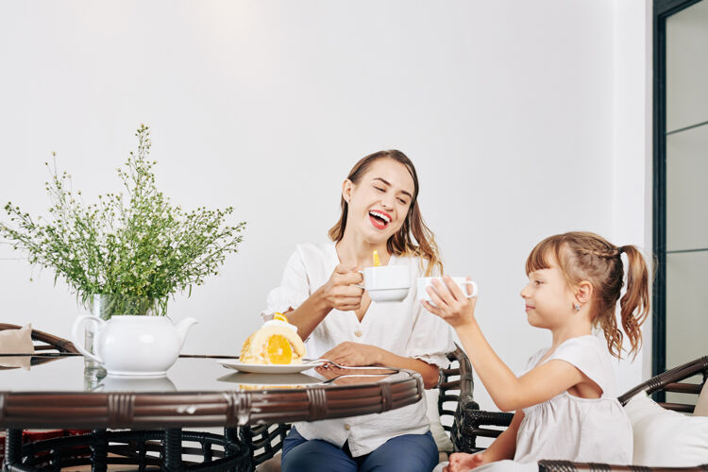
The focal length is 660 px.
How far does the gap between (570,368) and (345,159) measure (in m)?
1.95

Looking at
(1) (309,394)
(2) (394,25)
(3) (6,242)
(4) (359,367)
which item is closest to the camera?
(1) (309,394)

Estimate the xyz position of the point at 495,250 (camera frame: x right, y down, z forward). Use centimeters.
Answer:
(74, 8, 342)

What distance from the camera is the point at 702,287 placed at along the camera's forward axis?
10.5 ft

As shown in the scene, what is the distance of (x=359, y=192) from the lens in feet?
6.39

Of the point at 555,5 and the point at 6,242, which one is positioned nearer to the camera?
the point at 6,242

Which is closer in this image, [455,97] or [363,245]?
[363,245]

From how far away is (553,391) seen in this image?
1.35 m

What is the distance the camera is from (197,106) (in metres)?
2.94

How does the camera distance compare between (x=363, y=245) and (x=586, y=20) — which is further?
(x=586, y=20)

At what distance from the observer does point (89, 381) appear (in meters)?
1.06

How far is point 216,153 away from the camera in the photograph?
2.95m

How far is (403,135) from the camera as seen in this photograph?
3293 millimetres

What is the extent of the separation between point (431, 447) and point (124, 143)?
193 centimetres

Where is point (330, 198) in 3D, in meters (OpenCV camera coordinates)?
(-0.11, -0.18, 3.10)

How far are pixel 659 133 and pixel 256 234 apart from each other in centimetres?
220

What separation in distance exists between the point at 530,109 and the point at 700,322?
1385 millimetres

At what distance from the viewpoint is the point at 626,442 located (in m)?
1.38

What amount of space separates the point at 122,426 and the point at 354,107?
2.57m

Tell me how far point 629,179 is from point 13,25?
3102 mm

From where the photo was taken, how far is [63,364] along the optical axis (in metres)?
1.46

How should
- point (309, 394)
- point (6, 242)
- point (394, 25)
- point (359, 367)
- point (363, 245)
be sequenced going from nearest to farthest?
point (309, 394)
point (359, 367)
point (363, 245)
point (6, 242)
point (394, 25)

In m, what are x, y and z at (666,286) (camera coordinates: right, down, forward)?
(1.63, 0.26, 3.41)
